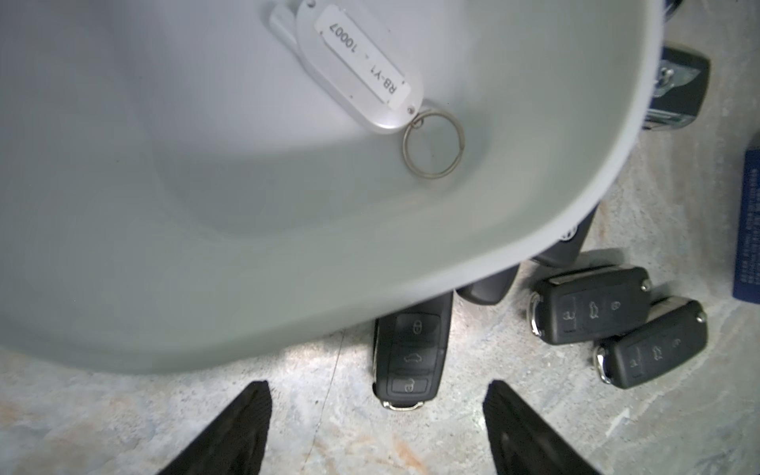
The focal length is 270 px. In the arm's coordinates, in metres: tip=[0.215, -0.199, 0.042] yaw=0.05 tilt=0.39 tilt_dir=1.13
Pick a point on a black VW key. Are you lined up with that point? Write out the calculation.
Black VW key: pixel (413, 332)
Where the gripper would land: (361, 340)
Gap right in the image ≈ 0.021 m
Gap up in the image ≈ 0.009 m
Image right, in the arm's axes = (cos(yaw), sin(yaw)) = (cos(0.05), sin(0.05)) = (0.999, 0.050)
Image up, in the arm's axes = (-sin(yaw), cos(yaw)) = (-0.050, 0.999)
Move = gap right * image right + gap up * image up = 0.021 * (0.999, 0.050) + 0.009 * (-0.050, 0.999) = (0.021, 0.010) m
Goal = tip + move = (0.215, -0.199) + (0.021, 0.010) = (0.236, -0.189) m
Distance to move = sqrt(0.021^2 + 0.010^2) = 0.023 m
Lined up (within 0.02 m)? 0.023 >= 0.02, so no
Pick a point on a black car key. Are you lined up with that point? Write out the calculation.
Black car key: pixel (592, 304)
Where the gripper would land: (361, 340)
Gap right in the image ≈ 0.116 m
Gap up in the image ≈ 0.014 m
Image right, in the arm's axes = (cos(yaw), sin(yaw)) = (cos(0.05), sin(0.05)) = (0.999, 0.050)
Image up, in the arm's axes = (-sin(yaw), cos(yaw)) = (-0.050, 0.999)
Move = gap right * image right + gap up * image up = 0.116 * (0.999, 0.050) + 0.014 * (-0.050, 0.999) = (0.115, 0.020) m
Goal = tip + move = (0.215, -0.199) + (0.115, 0.020) = (0.330, -0.179) m
Distance to move = sqrt(0.115^2 + 0.020^2) = 0.117 m
Lined up (within 0.02 m)? 0.117 >= 0.02, so no
